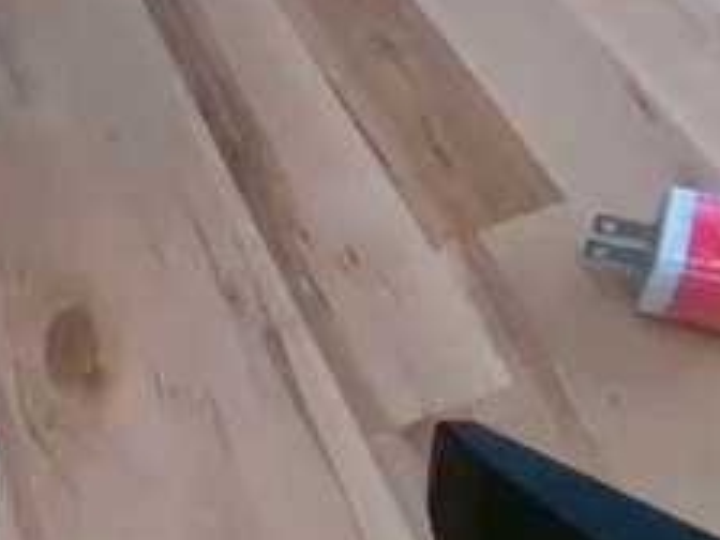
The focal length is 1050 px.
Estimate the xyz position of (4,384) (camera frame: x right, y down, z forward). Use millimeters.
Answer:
(-103, 33, 290)

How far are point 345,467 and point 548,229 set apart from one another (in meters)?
0.098

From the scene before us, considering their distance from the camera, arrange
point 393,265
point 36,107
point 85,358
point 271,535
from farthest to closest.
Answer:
point 36,107 > point 393,265 > point 85,358 > point 271,535

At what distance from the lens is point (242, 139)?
0.346 meters

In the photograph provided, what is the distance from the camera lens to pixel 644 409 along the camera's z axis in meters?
0.289

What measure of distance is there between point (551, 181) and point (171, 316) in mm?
122

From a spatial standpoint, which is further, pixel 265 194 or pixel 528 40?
pixel 528 40

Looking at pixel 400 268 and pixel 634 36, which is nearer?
pixel 400 268

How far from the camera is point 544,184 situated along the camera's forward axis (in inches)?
13.14

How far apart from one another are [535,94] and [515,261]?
68 millimetres

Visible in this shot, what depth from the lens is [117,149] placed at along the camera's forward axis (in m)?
0.343

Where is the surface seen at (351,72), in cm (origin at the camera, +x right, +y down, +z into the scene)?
(-0.4, -6.7, 36.3)

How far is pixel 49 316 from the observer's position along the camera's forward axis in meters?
0.304

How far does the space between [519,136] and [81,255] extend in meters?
0.142

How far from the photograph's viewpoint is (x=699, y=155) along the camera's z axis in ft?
1.116

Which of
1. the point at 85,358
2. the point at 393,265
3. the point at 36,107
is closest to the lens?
the point at 85,358

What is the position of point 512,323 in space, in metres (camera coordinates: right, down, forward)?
(0.040, 0.015, 0.305)

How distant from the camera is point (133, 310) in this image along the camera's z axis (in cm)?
30.6

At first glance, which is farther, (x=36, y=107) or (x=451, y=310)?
(x=36, y=107)

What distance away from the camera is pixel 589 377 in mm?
295

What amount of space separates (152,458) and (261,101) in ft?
0.444

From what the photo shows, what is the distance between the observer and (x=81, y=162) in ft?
1.118

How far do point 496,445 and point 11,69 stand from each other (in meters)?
0.313
